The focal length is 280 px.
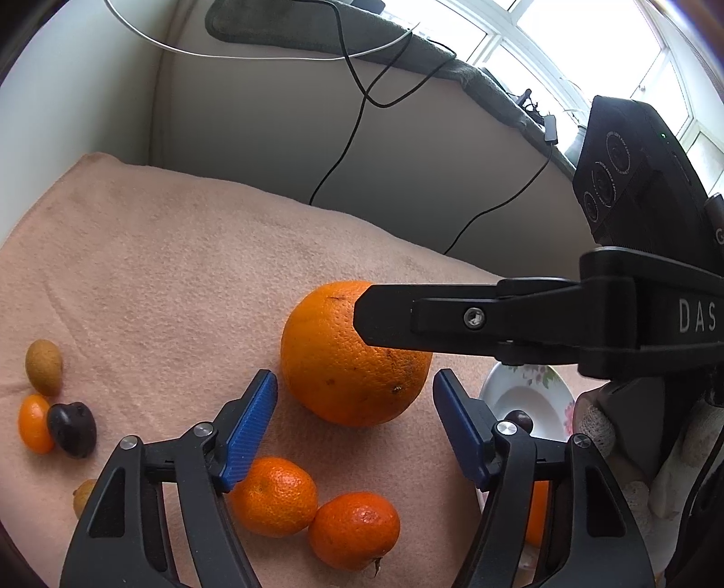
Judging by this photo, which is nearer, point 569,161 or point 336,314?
point 336,314

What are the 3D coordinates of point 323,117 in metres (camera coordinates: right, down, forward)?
(-0.039, -0.215, 0.273)

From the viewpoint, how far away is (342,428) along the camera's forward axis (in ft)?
0.449

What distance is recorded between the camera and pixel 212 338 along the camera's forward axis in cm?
13.2

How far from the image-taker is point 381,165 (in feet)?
1.077

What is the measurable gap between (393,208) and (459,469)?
1.106 ft

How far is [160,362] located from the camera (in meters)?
0.111

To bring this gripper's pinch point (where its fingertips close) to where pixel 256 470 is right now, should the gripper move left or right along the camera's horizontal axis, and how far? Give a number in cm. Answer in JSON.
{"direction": "left", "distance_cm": 4.0}

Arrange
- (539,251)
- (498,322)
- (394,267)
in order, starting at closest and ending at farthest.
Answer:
(498,322) → (394,267) → (539,251)

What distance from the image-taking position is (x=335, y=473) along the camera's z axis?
121 mm

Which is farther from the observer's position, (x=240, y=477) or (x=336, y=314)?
(x=336, y=314)

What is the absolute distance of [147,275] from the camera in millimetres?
129

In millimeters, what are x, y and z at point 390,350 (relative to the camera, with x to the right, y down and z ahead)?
(14, 20, 113)

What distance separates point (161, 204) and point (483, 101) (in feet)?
1.211

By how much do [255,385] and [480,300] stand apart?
0.085 meters

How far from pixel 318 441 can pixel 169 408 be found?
0.076 m

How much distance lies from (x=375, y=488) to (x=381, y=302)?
107mm

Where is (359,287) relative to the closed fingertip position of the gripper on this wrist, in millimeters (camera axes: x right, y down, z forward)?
(1, -41, 0)

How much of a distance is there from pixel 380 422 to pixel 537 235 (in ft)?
1.635

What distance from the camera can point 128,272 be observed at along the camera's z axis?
0.124 m

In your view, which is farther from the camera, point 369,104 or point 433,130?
point 433,130

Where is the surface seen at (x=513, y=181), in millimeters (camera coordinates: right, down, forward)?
(239, -183, 348)

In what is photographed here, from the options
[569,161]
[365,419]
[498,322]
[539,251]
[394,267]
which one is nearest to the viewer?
[498,322]

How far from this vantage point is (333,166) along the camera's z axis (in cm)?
32.5

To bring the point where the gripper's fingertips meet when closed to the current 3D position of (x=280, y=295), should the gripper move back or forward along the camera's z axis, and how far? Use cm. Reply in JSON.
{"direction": "forward", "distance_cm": 3.6}

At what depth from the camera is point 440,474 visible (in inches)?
5.56

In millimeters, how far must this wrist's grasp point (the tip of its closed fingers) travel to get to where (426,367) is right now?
33
